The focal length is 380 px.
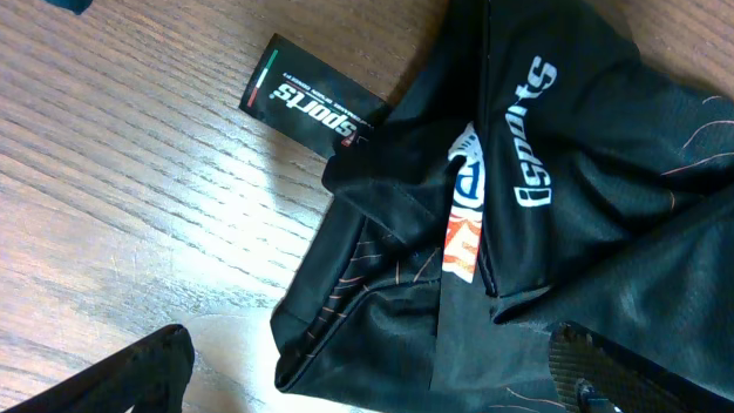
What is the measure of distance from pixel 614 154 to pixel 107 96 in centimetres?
19.3

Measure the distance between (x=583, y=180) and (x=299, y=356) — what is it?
0.142 meters

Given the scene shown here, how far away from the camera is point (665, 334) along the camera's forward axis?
6.62 inches

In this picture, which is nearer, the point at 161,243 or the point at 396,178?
the point at 396,178

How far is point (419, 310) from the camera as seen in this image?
163 mm

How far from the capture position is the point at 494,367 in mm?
172

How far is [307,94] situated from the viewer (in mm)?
139

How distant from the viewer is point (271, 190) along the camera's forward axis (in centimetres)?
15.1

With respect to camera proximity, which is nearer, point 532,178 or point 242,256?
point 532,178

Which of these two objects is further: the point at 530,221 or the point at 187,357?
the point at 530,221

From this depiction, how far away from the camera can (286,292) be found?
0.167 metres

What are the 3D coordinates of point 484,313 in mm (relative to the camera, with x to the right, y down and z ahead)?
(50, 45, 159)

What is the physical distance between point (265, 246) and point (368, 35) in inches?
3.61

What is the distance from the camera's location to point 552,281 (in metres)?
0.161

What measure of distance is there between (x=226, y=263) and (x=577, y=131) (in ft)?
0.495

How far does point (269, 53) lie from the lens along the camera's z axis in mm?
134

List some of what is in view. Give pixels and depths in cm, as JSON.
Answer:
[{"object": "jersey", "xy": [545, 196], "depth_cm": 14.3}]

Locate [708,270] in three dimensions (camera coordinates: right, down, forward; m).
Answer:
(0.147, 0.027, 0.160)
